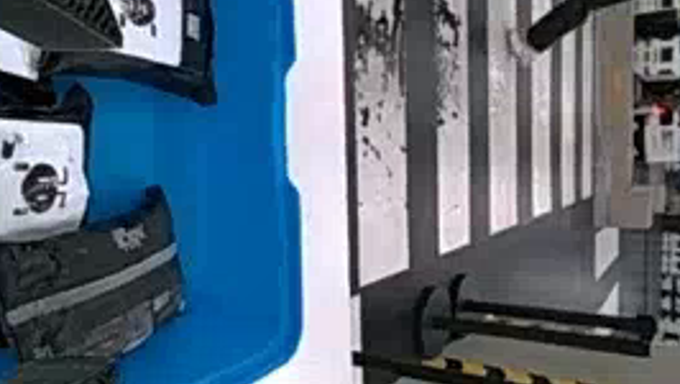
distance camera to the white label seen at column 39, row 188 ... 0.26 metres
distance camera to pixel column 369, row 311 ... 2.14 metres
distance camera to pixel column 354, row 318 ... 2.04 metres
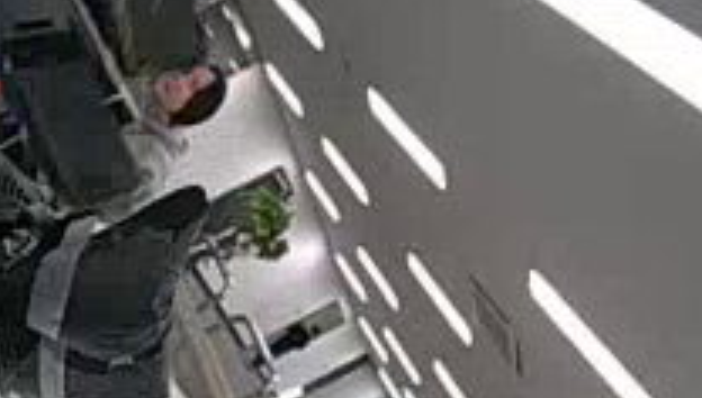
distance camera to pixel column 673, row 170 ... 3.21 metres
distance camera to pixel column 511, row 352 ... 6.19 metres
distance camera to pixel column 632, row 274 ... 3.88 metres
